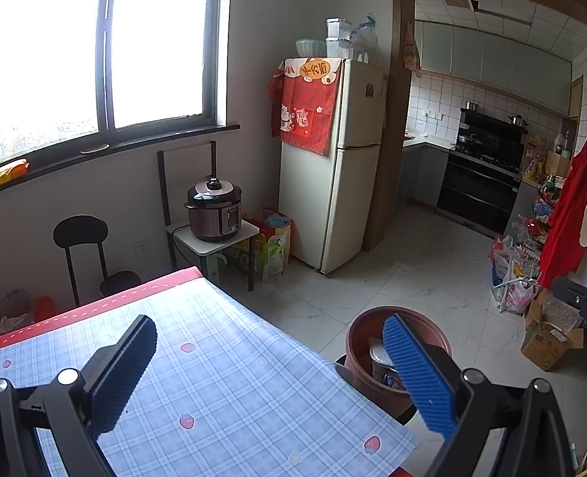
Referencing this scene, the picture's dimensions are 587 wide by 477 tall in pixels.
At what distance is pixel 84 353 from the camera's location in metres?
0.42

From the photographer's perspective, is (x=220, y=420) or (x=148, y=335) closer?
(x=148, y=335)

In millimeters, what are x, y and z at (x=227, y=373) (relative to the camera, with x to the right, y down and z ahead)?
(-115, 241, 457)

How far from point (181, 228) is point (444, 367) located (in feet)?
5.15

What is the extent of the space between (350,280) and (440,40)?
299.8cm

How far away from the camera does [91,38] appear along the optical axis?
84.7cm

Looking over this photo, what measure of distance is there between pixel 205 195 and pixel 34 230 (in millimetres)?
874

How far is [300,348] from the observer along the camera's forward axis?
48.2 cm

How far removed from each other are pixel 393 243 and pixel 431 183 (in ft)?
3.95

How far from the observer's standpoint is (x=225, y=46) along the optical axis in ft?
4.42

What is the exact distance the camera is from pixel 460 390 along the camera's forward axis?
0.214 ft

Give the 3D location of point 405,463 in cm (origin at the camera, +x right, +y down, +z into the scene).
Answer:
(48.7, 92.1, 82.6)

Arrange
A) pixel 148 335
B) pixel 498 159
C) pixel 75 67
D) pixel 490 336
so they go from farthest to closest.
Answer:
pixel 498 159
pixel 490 336
pixel 75 67
pixel 148 335

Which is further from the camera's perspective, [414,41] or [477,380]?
[414,41]

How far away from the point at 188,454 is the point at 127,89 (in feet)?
5.12

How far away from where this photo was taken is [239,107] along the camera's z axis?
1.59 meters

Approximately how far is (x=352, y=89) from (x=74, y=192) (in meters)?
1.49

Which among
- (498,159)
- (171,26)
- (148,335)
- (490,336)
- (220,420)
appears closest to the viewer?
(148,335)

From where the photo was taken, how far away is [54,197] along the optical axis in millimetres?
938

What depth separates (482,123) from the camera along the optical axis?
8.648 ft

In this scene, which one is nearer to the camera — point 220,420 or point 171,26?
point 220,420

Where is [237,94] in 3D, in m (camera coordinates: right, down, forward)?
(-0.324, -0.878, 1.540)

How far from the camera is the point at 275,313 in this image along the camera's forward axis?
1597 millimetres
